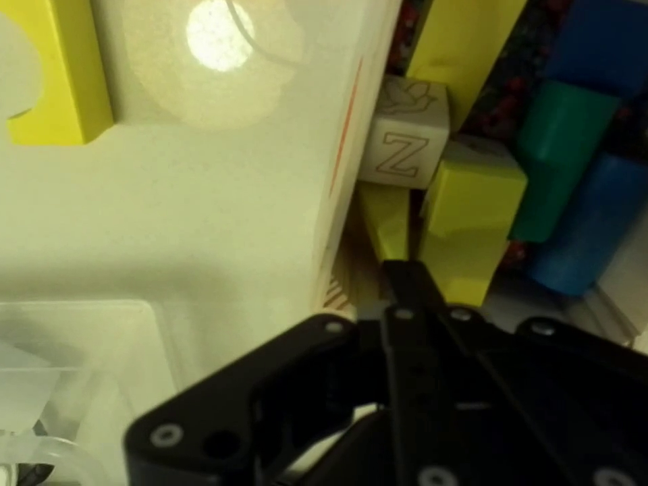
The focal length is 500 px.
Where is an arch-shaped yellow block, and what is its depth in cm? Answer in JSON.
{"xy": [69, 75], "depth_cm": 18.1}
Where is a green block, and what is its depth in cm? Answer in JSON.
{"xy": [561, 158], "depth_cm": 18.3}
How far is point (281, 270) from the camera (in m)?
0.25
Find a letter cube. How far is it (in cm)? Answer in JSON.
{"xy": [404, 144], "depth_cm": 16.7}
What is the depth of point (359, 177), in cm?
17.5
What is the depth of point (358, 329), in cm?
12.8
